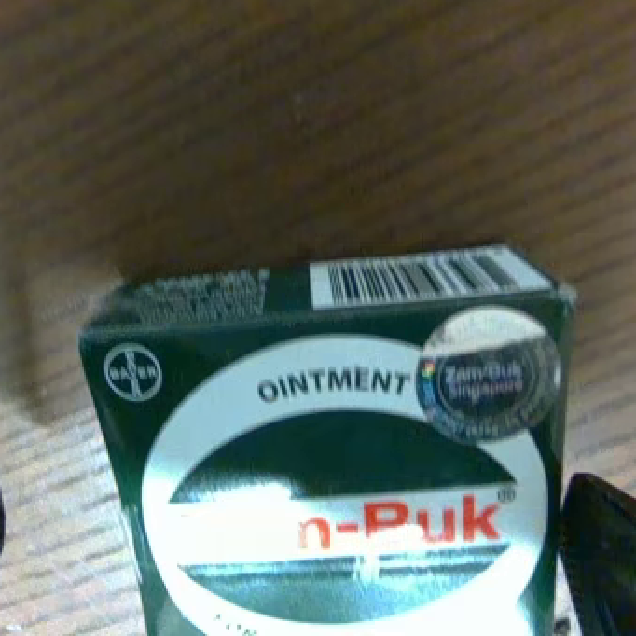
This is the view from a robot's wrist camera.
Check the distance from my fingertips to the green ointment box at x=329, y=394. Around 3.0 cm to the green ointment box at x=329, y=394.
